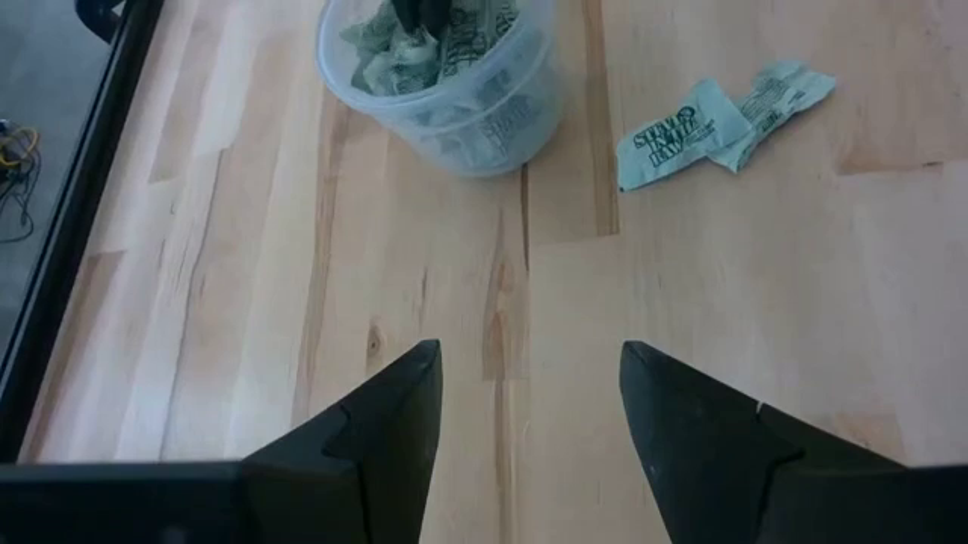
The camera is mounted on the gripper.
Q1. Tell the distance of the fingers tips to the green packet at <707, 126>.
A1. ~15.8 cm

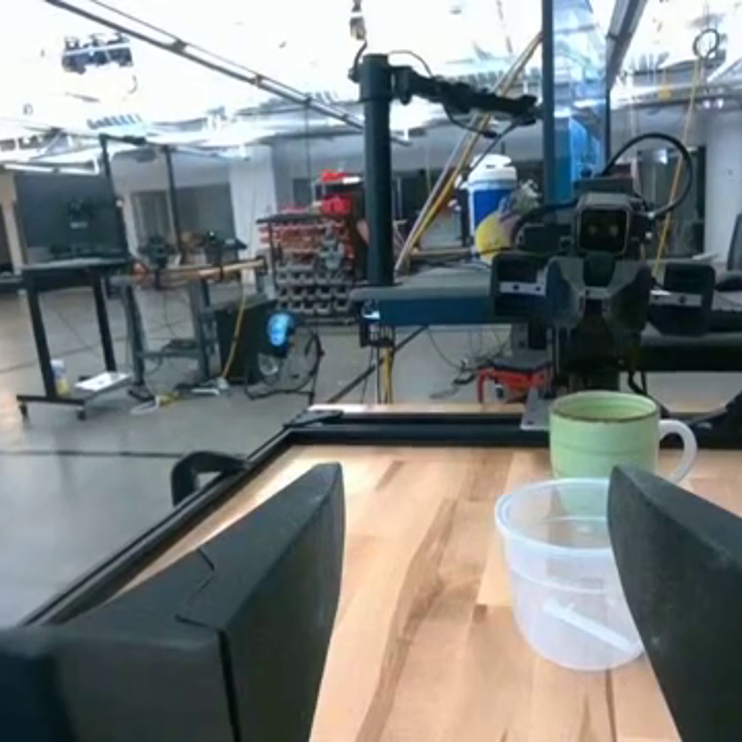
Q2. Tell the distance of the fingers tips to the green mug.
A2. ~32.0 cm

